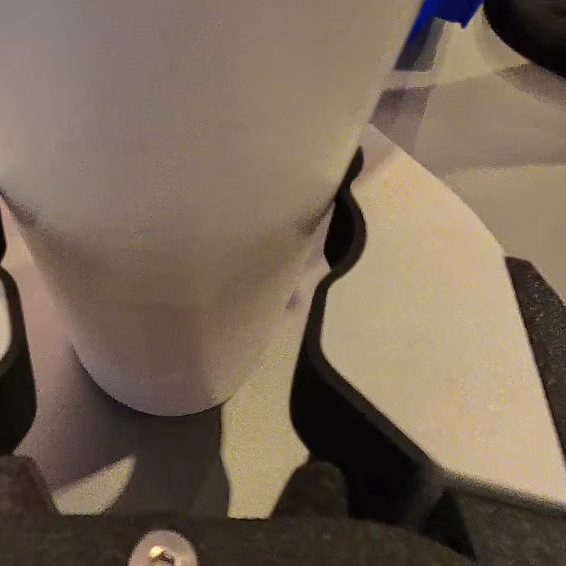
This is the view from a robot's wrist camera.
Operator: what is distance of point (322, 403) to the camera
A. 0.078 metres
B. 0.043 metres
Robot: A. 0.078 metres
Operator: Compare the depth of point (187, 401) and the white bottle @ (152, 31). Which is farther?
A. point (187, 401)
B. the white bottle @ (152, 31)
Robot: A. point (187, 401)
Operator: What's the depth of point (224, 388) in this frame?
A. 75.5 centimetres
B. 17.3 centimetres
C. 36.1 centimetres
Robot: B. 17.3 centimetres
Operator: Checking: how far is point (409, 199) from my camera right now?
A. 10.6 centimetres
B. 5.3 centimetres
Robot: A. 10.6 centimetres
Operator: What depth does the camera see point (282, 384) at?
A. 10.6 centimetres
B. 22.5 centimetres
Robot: B. 22.5 centimetres
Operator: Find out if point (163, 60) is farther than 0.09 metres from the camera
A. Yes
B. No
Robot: B. No
